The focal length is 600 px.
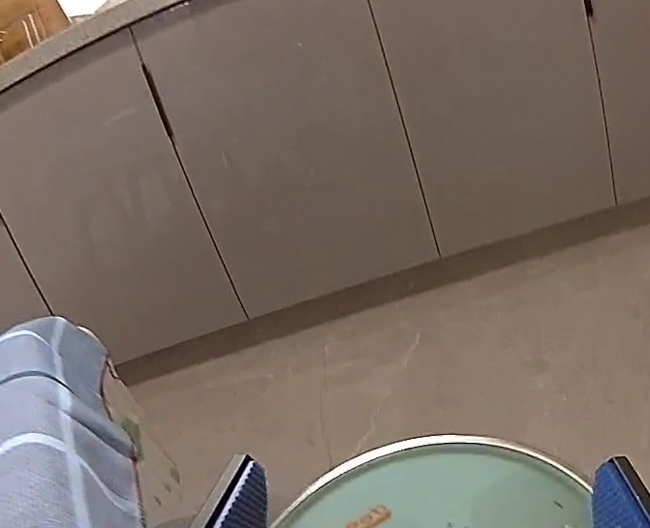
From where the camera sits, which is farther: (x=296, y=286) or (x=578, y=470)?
(x=296, y=286)

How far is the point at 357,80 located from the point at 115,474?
85.6cm

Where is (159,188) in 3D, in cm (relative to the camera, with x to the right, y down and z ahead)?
(-32.5, -14.9, 113.2)

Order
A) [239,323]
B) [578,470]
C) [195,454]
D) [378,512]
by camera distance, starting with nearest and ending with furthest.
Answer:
1. [378,512]
2. [578,470]
3. [195,454]
4. [239,323]

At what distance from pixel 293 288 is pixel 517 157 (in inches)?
20.63

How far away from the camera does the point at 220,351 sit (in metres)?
1.32

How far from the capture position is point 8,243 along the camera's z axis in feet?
3.82

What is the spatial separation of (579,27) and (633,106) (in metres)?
0.20

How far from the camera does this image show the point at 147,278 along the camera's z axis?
3.971ft

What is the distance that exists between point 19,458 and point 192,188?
870mm

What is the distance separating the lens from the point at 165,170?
1117 mm

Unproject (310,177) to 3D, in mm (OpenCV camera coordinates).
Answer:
(-30, -164, 1136)

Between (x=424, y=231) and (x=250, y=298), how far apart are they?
0.38 meters

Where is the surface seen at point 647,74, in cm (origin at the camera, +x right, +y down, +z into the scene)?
(63.4, -40.2, 104.3)

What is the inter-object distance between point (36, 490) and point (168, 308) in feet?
3.21

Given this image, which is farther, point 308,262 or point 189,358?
point 189,358

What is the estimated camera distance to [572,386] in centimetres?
87.3

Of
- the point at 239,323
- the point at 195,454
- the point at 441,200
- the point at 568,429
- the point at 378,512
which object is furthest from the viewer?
the point at 239,323

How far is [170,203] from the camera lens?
114.6cm

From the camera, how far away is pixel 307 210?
1163mm

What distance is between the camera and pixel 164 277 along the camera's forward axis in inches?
47.70

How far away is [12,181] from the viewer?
1107 mm

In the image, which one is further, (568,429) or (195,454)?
(195,454)
